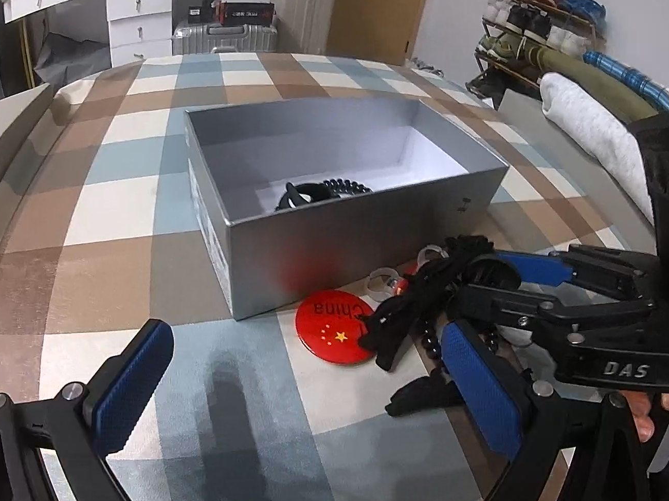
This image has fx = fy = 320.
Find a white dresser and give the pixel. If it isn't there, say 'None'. [137, 12]
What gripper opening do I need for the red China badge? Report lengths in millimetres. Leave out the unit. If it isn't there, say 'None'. 34
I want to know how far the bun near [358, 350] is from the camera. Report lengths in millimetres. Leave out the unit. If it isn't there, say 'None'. None
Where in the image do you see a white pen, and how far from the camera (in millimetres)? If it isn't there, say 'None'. None
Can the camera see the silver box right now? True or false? True.
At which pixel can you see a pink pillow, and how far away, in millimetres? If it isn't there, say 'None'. None
